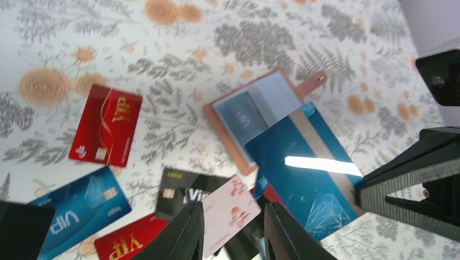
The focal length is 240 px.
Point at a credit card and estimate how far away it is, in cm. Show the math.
Pixel: (102, 141)
Edge pixels: (97, 162), (115, 89)
Size in the image = √((115 - 97)² + (162 - 89)²) = 75 px
Physical size ≈ 8.3 cm
Distance = focal length × physical size / size in the image = 240 × 8.3 / 75 = 26.6 cm
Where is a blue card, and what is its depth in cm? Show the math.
Pixel: (88, 202)
Edge pixels: (61, 187), (86, 237)
Size in the image = √((86 - 61)² + (237 - 187)²) = 56 px
Physical size ≈ 5.3 cm
Distance = focal length × physical size / size in the image = 240 × 5.3 / 56 = 22.7 cm
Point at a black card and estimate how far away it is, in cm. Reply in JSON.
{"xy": [186, 186], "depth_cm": 26.4}
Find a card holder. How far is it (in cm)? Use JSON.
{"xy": [242, 114], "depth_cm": 31.2}
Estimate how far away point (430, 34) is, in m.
0.628
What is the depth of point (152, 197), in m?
0.247
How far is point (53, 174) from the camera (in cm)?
21.8
